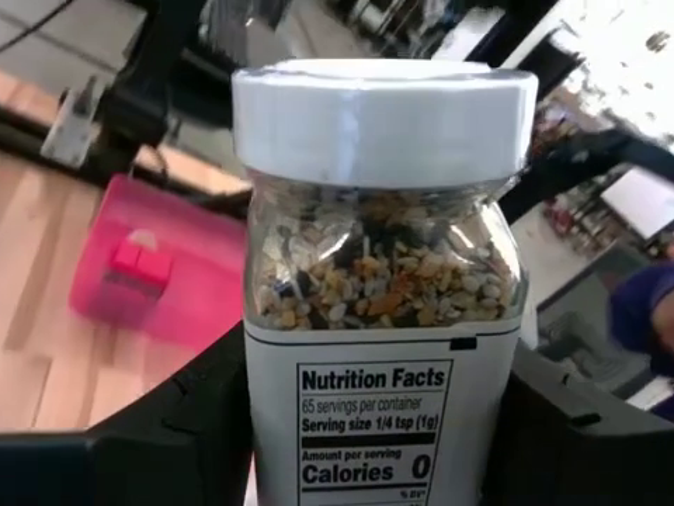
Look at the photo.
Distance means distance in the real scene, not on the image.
point column 120, row 155 ↔ point column 125, row 180 distance ... 7.0 centimeters
point column 617, row 45 ↔ point column 551, row 280 distance ... 237.4 centimeters
point column 412, row 474 ↔ point column 486, row 349 distance ... 2.5 centimeters
point column 125, row 180 camera range ... 56.1 centimeters
sensor-to-point column 617, row 45 distance ... 454.5 centimeters
point column 486, row 349 observed depth ... 6.6 centimeters
point column 120, row 155 depth from viewpoint ... 60.8 centimeters
point column 551, row 280 behind point column 412, row 474 (depth) ... 485.6 centimeters
